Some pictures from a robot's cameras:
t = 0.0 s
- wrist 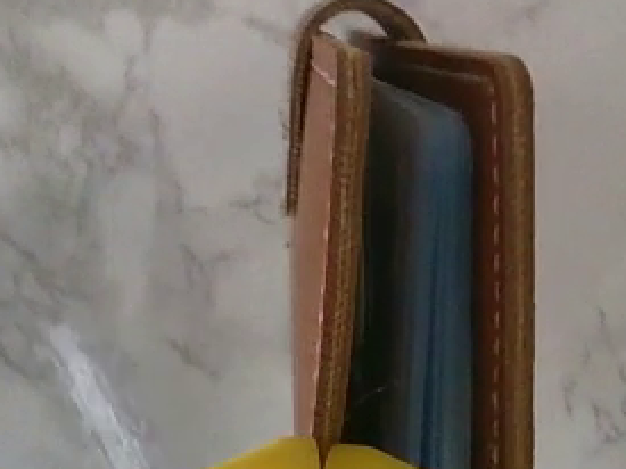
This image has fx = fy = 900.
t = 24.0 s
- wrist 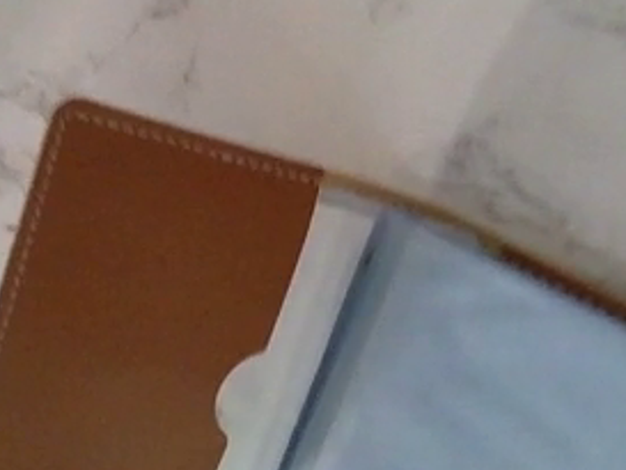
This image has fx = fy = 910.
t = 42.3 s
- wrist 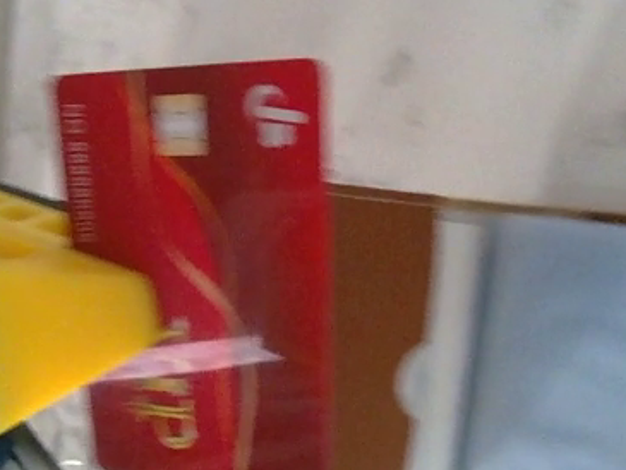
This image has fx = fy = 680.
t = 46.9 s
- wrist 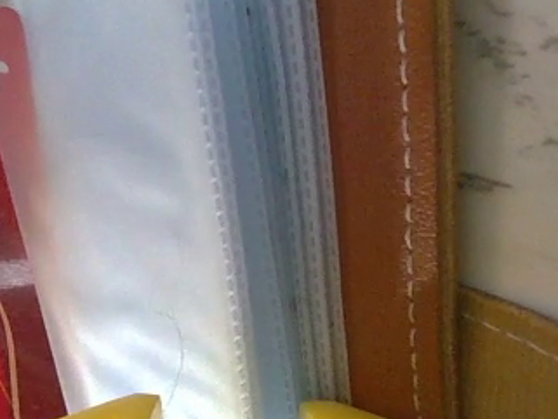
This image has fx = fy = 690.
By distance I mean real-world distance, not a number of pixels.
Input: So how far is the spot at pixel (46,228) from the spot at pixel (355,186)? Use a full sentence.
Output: distance from the spot at pixel (46,228) to the spot at pixel (355,186) is roughly 56mm
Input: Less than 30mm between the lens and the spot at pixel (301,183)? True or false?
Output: False
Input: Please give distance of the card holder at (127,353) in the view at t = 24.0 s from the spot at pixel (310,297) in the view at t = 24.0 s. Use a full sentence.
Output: As the crow flies, the card holder at (127,353) in the view at t = 24.0 s to the spot at pixel (310,297) in the view at t = 24.0 s is 40mm.
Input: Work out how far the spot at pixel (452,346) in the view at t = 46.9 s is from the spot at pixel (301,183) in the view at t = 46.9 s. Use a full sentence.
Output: Measured in 3D, the distance from the spot at pixel (452,346) in the view at t = 46.9 s to the spot at pixel (301,183) in the view at t = 46.9 s is 25mm.
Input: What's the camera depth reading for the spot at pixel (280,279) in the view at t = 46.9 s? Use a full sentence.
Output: The spot at pixel (280,279) in the view at t = 46.9 s has a depth from the camera of 85mm.
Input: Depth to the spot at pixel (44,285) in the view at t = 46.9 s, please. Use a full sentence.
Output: From where the picture was taken, the spot at pixel (44,285) in the view at t = 46.9 s is about 117mm away.
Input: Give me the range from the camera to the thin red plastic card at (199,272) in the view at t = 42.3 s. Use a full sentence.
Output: The thin red plastic card at (199,272) in the view at t = 42.3 s sits 128mm from the camera.
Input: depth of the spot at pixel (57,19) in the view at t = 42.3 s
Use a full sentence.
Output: The distance from the camera to the spot at pixel (57,19) in the view at t = 42.3 s is 490mm.
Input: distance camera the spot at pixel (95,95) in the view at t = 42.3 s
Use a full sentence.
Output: The spot at pixel (95,95) in the view at t = 42.3 s lies at roughly 126mm from the camera.
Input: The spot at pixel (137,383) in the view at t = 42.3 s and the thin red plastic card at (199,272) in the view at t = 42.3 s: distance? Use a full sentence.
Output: The actual distance between the spot at pixel (137,383) in the view at t = 42.3 s and the thin red plastic card at (199,272) in the view at t = 42.3 s is close to 29mm.
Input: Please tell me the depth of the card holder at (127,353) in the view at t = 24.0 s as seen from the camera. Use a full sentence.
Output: Relative to the camera, the card holder at (127,353) in the view at t = 24.0 s sits at a depth of 182mm.
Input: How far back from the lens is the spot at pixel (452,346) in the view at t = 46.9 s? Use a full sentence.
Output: The spot at pixel (452,346) in the view at t = 46.9 s appears at a camera distance of 79mm.
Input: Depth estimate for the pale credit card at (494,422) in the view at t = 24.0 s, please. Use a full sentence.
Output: The camera depth at the pale credit card at (494,422) in the view at t = 24.0 s is 191mm.
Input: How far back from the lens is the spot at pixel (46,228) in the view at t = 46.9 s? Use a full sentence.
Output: The camera is separated from the spot at pixel (46,228) in the view at t = 46.9 s by 110mm.
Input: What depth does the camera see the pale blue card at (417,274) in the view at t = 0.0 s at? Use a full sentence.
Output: The distance between the lens and the pale blue card at (417,274) in the view at t = 0.0 s is 100mm.
